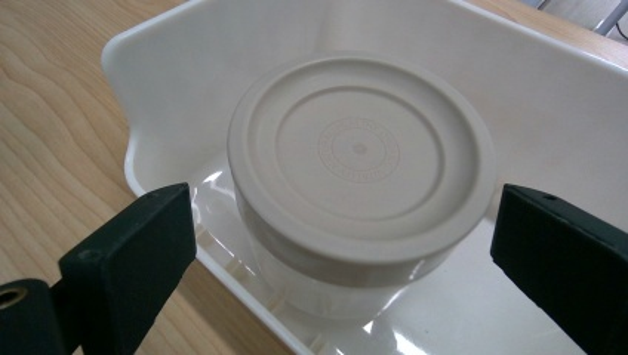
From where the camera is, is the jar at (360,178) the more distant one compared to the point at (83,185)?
No.
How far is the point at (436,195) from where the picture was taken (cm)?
8.9 cm.
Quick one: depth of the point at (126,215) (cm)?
7.1 cm.
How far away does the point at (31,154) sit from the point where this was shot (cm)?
19.5 cm.
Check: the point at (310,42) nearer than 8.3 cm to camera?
No.
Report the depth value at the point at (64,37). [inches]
10.1 in.
